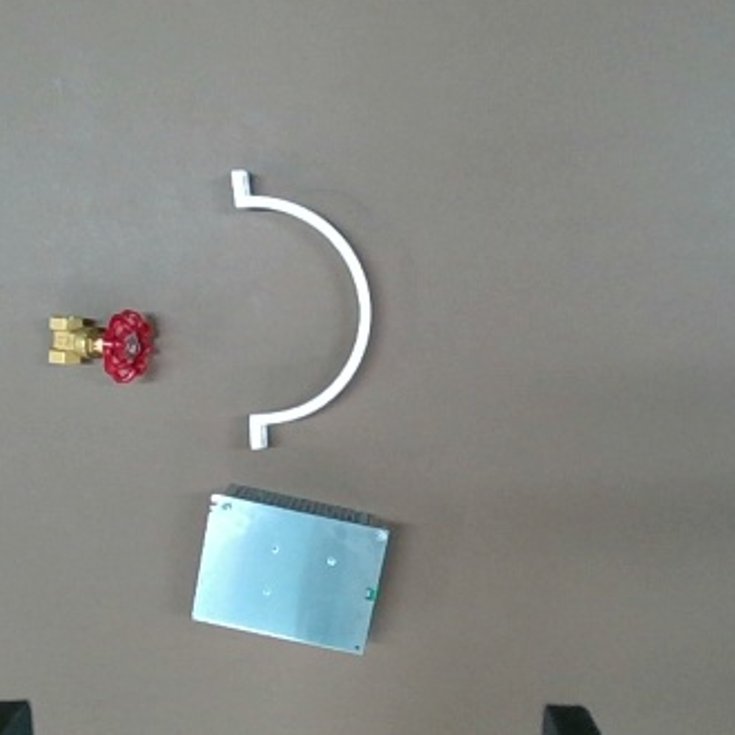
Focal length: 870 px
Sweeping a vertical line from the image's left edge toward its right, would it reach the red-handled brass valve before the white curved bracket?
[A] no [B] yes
[B] yes

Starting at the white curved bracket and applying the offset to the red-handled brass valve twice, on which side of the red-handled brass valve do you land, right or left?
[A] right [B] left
[B] left

